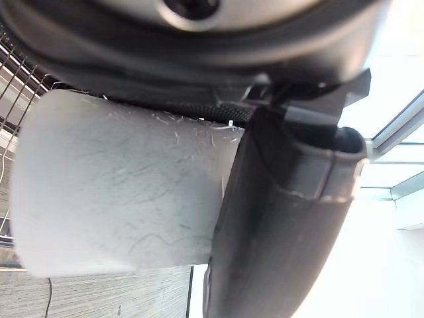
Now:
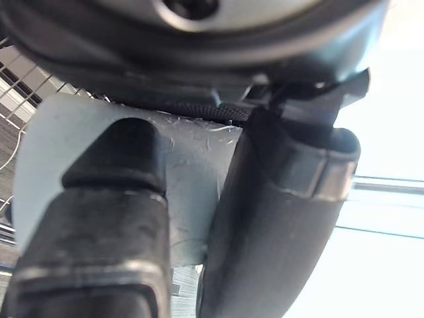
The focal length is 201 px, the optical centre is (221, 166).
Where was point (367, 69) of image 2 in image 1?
on the gripper
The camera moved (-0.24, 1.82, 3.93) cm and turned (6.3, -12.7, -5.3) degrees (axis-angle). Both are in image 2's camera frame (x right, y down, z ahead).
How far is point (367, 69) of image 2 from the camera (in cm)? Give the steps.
Match in image 1: it moves with the camera, so can't triangulate
Depth by eye ≈ 5.6 cm
